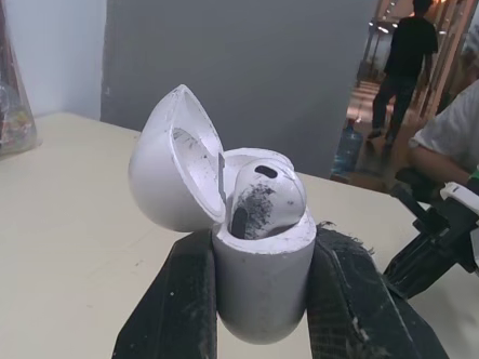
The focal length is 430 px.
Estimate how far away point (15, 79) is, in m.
0.56
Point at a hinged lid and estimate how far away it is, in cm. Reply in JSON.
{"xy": [171, 164], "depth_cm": 7.8}
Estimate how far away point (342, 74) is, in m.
0.88
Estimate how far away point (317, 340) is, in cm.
7.9
